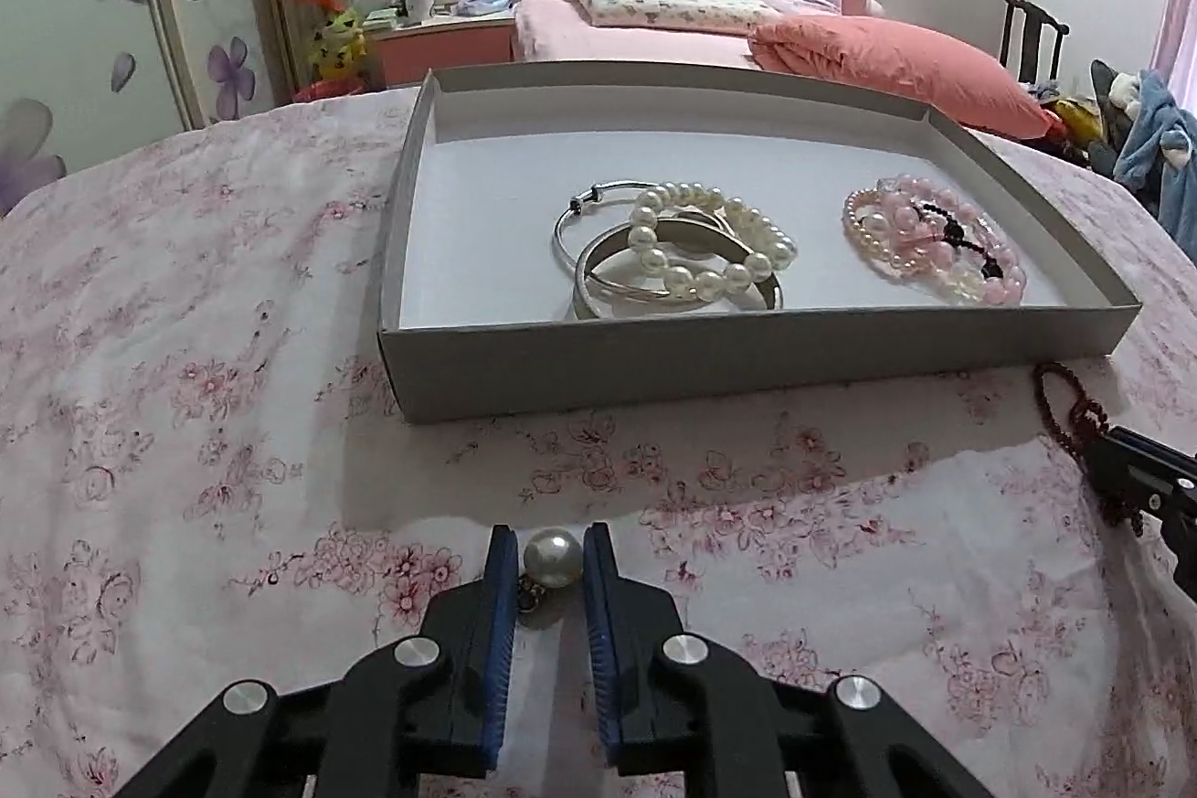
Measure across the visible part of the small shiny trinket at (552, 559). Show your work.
Physical span ≈ 1.4 cm
Edge pixels: (552, 529), (552, 590)
Span in the image = 590 − 529 = 61 px
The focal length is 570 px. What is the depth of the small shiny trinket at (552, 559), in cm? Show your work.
Depth = focal length × physical span / span in the image = 570 × 1.4 / 61 = 13.1 cm
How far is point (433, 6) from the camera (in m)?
1.56
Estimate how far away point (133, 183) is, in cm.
27.5
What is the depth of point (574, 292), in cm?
17.8
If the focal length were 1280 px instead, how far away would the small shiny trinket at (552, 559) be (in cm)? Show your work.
Depth = focal length × physical span / span in the image = 1280 × 1.4 / 61 = 29.4 cm
